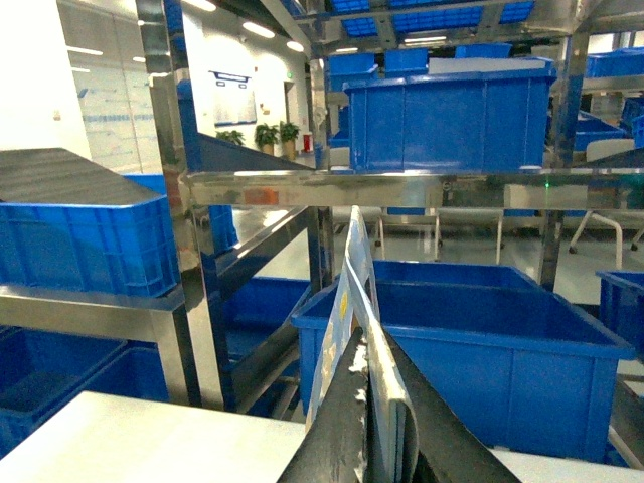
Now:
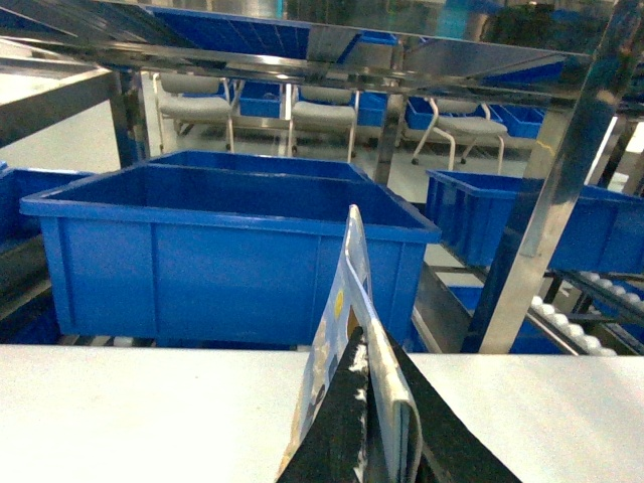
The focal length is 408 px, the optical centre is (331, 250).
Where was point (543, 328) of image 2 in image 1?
out of view
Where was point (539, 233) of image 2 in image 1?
out of view
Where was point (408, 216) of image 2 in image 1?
[595, 332]
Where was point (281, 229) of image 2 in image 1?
[482, 344]
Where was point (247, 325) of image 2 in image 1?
hidden
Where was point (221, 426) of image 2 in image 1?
out of view
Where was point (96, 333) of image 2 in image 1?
hidden
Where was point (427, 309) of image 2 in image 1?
[621, 423]
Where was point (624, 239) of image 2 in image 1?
out of view
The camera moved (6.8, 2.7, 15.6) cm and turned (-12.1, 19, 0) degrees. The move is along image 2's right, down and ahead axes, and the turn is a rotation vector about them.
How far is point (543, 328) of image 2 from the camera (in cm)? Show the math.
Same point in image 1: out of view, so can't triangulate
Estimated depth: about 69.6 cm
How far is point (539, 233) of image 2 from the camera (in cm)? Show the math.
Same point in image 1: out of view, so can't triangulate
Estimated depth: about 39.5 cm
